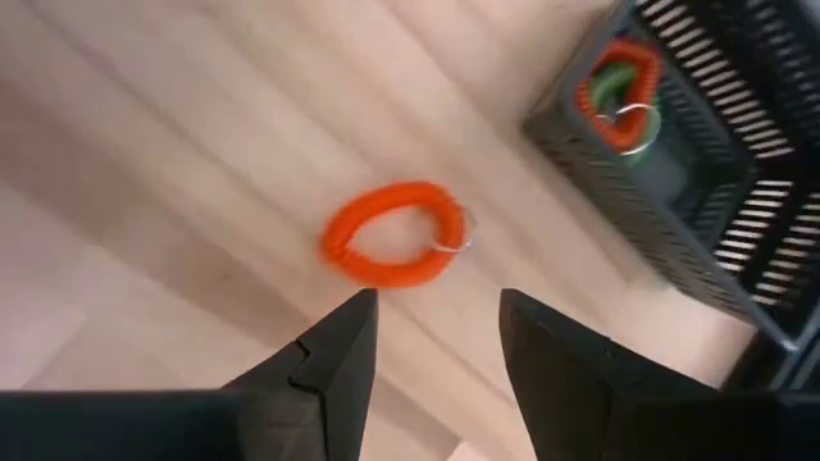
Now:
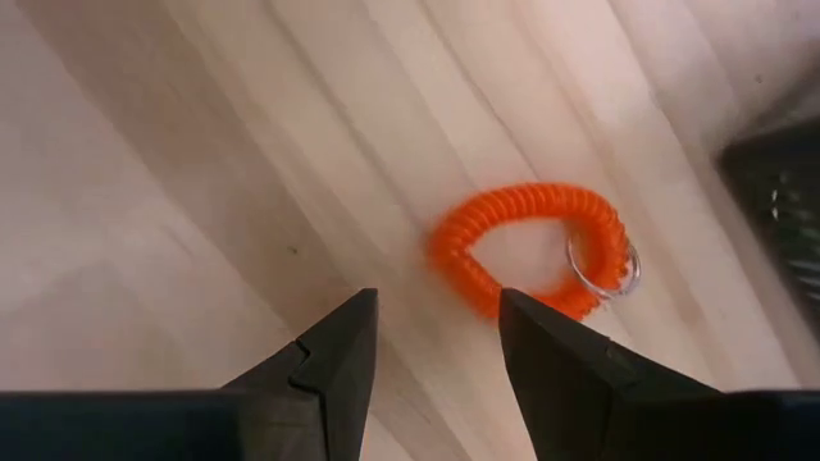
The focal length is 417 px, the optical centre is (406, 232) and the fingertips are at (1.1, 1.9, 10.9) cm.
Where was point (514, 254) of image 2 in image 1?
[382, 239]
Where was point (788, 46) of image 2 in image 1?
[557, 31]
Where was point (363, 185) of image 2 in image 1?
[260, 218]
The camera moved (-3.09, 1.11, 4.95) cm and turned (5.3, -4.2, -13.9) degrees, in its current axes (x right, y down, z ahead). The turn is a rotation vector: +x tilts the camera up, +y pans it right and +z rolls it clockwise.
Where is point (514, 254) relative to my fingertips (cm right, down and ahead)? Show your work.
Same point in image 1: (382, 239)
Lens distortion: small
With the camera's turn undone = (382, 239) rotated by (-5.3, 4.2, 13.9) degrees = (407, 275)
Disparity in x = 407 − 514 = -107 px
Pixels from centre = 407 − 406 = 1 px
Depth = (focal length × move right − pixels from centre × move ahead) ÷ disparity = (417 × (-3.09) − 1 × 4.95) ÷ (-107) = (-1288.53 − 4.95) ÷ (-107) = -1293.48 ÷ (-107) = 12.1 cm
Right of the camera = (x − centre x) × depth ÷ focal length = (514 − 406) × 12.1 ÷ 417 = 3.1 cm
Down from the camera = (y − centre y) × depth ÷ focal length = (254 − 232) × 12.1 ÷ 417 = 0.6 cm
From the fingertips = (right, down, depth) − fingertips = (3.1, 0.6, 12.1) − (1.1, 1.9, 10.9) = (2.0, -1.3, 1.2) cm
Between the fingers? no
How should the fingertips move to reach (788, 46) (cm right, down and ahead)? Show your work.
Same point in image 1: (557, 31)
Lens distortion: small
With the camera's turn undone = (557, 31) rotated by (-5.3, 4.2, 13.9) degrees = (626, 116)
Disparity in x = 626 − 788 = -162 px
Pixels from centre = 626 − 406 = 220 px
Depth = (focal length × move right − pixels from centre × move ahead) ÷ disparity = (417 × (-3.09) − 220 × 4.95) ÷ (-162) = (-1288.53 − 1089) ÷ (-162) = -2377.53 ÷ (-162) = 14.7 cm
Right of the camera = (x − centre x) × depth ÷ focal length = (788 − 406) × 14.7 ÷ 417 = 13.5 cm
Down from the camera = (y − centre y) × depth ÷ focal length = (46 − 232) × 14.7 ÷ 417 = -6.6 cm
From the fingertips = (right, down, depth) − fingertips = (13.5, -6.6, 14.7) − (1.1, 1.9, 10.9) = (12.4, -8.5, 3.8) cm
Between the fingers? no
